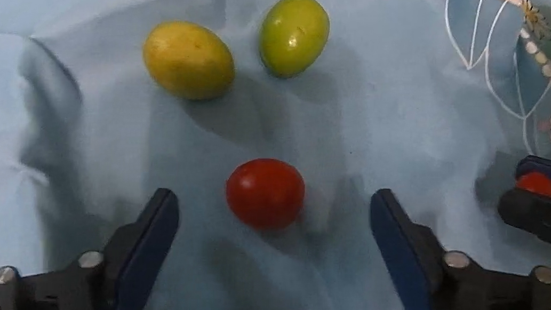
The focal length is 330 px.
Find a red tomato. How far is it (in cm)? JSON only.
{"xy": [265, 193], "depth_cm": 11.6}
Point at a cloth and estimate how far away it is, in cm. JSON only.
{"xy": [13, 128], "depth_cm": 10.3}
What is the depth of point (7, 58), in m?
0.117
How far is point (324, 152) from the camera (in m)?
0.150
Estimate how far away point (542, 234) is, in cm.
9.5
